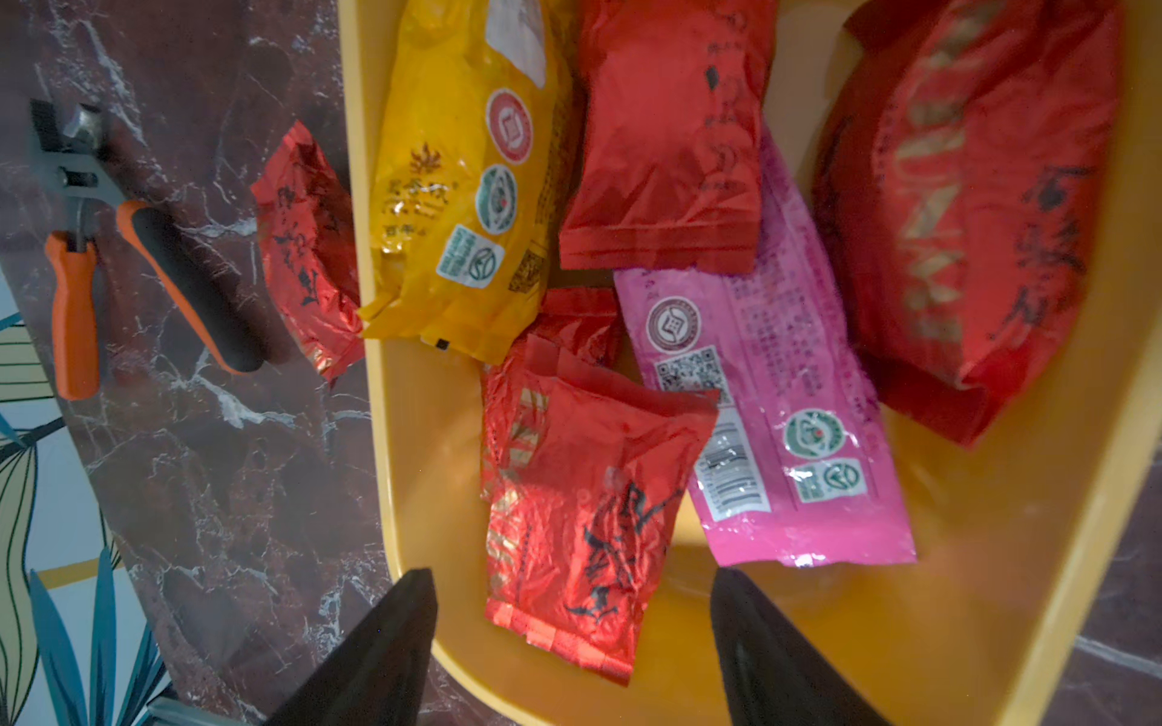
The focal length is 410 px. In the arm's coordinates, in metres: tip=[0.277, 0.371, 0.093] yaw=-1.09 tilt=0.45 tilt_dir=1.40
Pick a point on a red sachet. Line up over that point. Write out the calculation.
Red sachet: pixel (607, 442)
Where the gripper would land: (596, 541)
Gap right in the picture ≈ 0.001 m
Gap up in the picture ≈ 0.026 m
Picture right, in the arm's axes = (cos(yaw), sin(yaw)) = (cos(-1.09), sin(-1.09)) = (0.462, -0.887)
Picture up, in the arm's axes = (-sin(yaw), cos(yaw)) = (0.887, 0.462)
Move = gap right * picture right + gap up * picture up = 0.001 * (0.462, -0.887) + 0.026 * (0.887, 0.462) = (0.024, 0.011) m
Goal = tip + move = (0.277, 0.371) + (0.024, 0.011) = (0.301, 0.382) m
Distance to move = sqrt(0.024^2 + 0.011^2) = 0.026 m
Already lined up (within 0.02 m)? 0.026 >= 0.02, so no
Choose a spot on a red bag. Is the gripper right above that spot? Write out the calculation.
Red bag: pixel (675, 58)
Where the gripper would land: (596, 541)
Gap right in the picture ≈ 0.012 m
Gap up in the picture ≈ 0.116 m
Picture right, in the arm's axes = (cos(yaw), sin(yaw)) = (cos(-1.09), sin(-1.09)) = (0.462, -0.887)
Picture up, in the arm's axes = (-sin(yaw), cos(yaw)) = (0.887, 0.462)
Move = gap right * picture right + gap up * picture up = 0.012 * (0.462, -0.887) + 0.116 * (0.887, 0.462) = (0.108, 0.043) m
Goal = tip + move = (0.277, 0.371) + (0.108, 0.043) = (0.385, 0.414) m
Distance to move = sqrt(0.108^2 + 0.043^2) = 0.116 m
Lined up (within 0.02 m)? 0.116 >= 0.02, so no
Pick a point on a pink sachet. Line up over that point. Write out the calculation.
Pink sachet: pixel (796, 492)
Where the gripper would land: (596, 541)
Gap right in the picture ≈ 0.050 m
Gap up in the picture ≈ 0.012 m
Picture right, in the arm's axes = (cos(yaw), sin(yaw)) = (cos(-1.09), sin(-1.09)) = (0.462, -0.887)
Picture up, in the arm's axes = (-sin(yaw), cos(yaw)) = (0.887, 0.462)
Move = gap right * picture right + gap up * picture up = 0.050 * (0.462, -0.887) + 0.012 * (0.887, 0.462) = (0.034, -0.039) m
Goal = tip + move = (0.277, 0.371) + (0.034, -0.039) = (0.311, 0.332) m
Distance to move = sqrt(0.034^2 + (-0.039)^2) = 0.052 m
Already lined up (within 0.02 m)? 0.052 >= 0.02, so no
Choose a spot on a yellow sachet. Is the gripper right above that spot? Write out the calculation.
Yellow sachet: pixel (482, 119)
Where the gripper would land: (596, 541)
Gap right in the picture ≈ -0.026 m
Gap up in the picture ≈ 0.098 m
Picture right, in the arm's axes = (cos(yaw), sin(yaw)) = (cos(-1.09), sin(-1.09)) = (0.462, -0.887)
Picture up, in the arm's axes = (-sin(yaw), cos(yaw)) = (0.887, 0.462)
Move = gap right * picture right + gap up * picture up = -0.026 * (0.462, -0.887) + 0.098 * (0.887, 0.462) = (0.075, 0.068) m
Goal = tip + move = (0.277, 0.371) + (0.075, 0.068) = (0.352, 0.439) m
Distance to move = sqrt(0.075^2 + 0.068^2) = 0.101 m
Lined up (within 0.02 m)? 0.101 >= 0.02, so no
